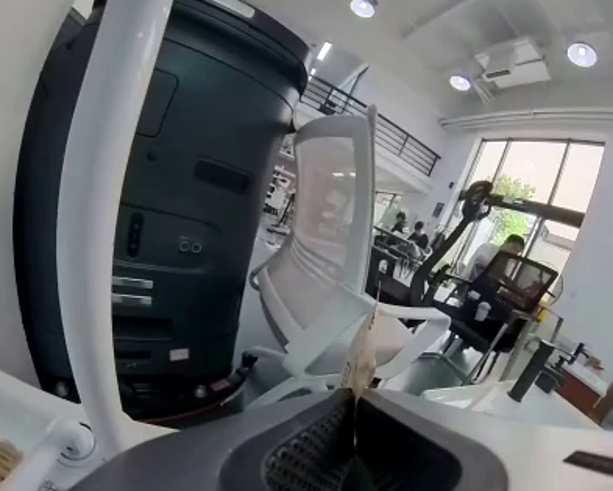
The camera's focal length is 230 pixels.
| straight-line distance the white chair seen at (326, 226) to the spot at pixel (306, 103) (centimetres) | 567 |
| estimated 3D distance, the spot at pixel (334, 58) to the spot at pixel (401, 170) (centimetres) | 324 |
